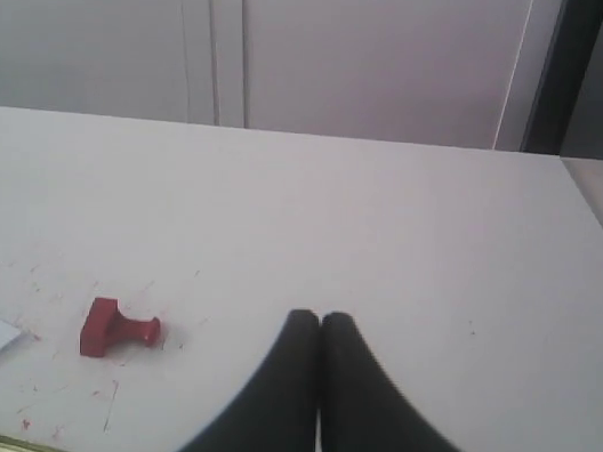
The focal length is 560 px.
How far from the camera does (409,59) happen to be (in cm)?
79.9

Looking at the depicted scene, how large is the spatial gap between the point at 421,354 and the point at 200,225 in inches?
9.70

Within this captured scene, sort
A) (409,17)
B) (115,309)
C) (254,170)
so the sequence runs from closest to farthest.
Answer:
(115,309), (254,170), (409,17)

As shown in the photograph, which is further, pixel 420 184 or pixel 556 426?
pixel 420 184

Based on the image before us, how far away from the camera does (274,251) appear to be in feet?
1.692

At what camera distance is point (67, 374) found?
1.337ft

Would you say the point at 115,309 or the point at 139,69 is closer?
the point at 115,309

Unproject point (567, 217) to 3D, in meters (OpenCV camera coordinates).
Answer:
(0.266, -0.009, 0.560)

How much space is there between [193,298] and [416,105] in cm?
51.5

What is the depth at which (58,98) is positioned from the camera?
0.948 metres

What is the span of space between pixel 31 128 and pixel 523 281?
0.602 metres

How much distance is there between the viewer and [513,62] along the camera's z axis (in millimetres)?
782

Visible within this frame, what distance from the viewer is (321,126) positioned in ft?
2.889

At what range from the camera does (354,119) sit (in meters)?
0.866

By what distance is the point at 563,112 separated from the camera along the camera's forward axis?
80.1 centimetres

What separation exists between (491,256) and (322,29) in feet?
1.471

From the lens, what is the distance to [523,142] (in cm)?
84.4

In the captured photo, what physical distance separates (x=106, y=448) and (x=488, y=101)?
2.237 ft

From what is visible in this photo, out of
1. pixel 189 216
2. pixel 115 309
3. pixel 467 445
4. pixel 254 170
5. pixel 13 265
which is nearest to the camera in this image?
pixel 467 445

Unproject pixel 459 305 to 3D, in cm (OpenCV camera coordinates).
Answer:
(12.9, 6.5, 45.9)

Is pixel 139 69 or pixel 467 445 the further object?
pixel 139 69

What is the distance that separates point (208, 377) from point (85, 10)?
0.675 metres

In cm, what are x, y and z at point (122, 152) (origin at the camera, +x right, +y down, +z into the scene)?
(-20.9, -8.7, 66.6)
